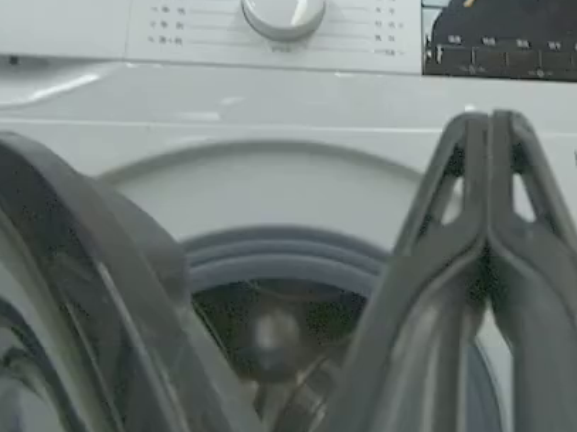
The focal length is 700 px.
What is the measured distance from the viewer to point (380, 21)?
19.00 inches

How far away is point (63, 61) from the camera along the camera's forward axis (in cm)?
48.7

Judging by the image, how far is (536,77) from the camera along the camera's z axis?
476mm

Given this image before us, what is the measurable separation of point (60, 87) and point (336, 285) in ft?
0.717

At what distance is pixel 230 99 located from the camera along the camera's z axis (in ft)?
1.598

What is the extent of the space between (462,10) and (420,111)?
8.2 centimetres

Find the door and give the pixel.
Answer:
[2,337]

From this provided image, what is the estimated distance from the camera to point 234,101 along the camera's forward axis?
0.488m

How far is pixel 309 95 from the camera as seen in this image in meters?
0.486

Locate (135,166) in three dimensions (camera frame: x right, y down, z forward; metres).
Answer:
(-0.095, -0.034, 0.492)

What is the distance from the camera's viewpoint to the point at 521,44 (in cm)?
47.7

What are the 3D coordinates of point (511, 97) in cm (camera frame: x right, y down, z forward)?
(15.3, -8.2, 47.4)

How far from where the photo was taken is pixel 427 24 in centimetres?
48.1
